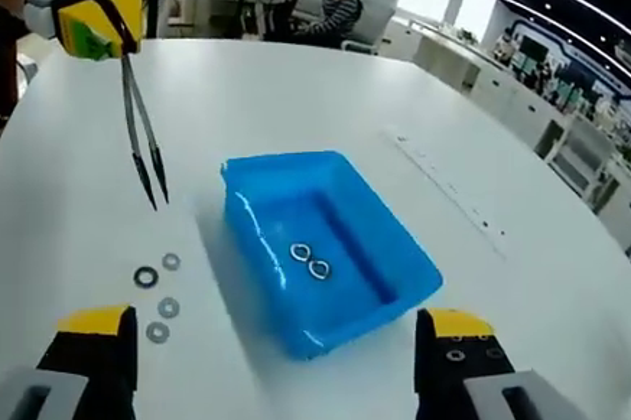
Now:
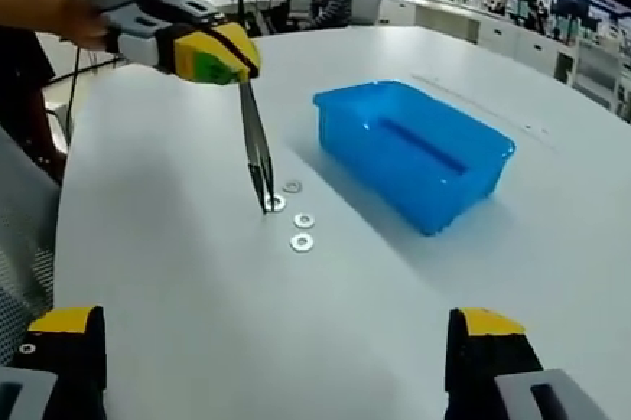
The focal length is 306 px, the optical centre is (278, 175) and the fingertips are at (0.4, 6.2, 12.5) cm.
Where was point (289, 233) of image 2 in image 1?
[149, 316]
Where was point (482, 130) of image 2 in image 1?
[415, 251]
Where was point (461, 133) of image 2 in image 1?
[391, 242]
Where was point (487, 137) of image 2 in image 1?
[417, 261]
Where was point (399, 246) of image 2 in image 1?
[261, 366]
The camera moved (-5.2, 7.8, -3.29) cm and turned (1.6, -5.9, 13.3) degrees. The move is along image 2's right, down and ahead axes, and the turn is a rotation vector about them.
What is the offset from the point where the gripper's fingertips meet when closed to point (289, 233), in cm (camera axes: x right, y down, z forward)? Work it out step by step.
Match in image 1: (149, 316)
Lens distortion: too large to triangulate
Depth by eye ≈ 21.7 cm
Right of the camera = (x − centre x) × depth / focal length = (289 − 278) × 21.7 / 306 = 0.8 cm
Down from the camera = (y − centre y) × depth / focal length = (233 − 175) × 21.7 / 306 = 4.1 cm
Offset = (right, down, depth) − fingertips = (0.8, 4.1, 21.7) − (0.4, 6.2, 12.5) = (0.4, -2.1, 9.2) cm
Between the fingers? no
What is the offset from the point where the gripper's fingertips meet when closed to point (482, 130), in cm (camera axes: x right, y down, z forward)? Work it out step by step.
Match in image 1: (415, 251)
Lens distortion: too large to triangulate
Depth by eye ≈ 23.8 cm
Right of the camera ≈ 19.1 cm
Down from the camera ≈ -4.2 cm
Offset = (right, down, depth) − fingertips = (19.1, -4.2, 23.8) − (0.4, 6.2, 12.5) = (18.7, -10.4, 11.3) cm
Between the fingers? no
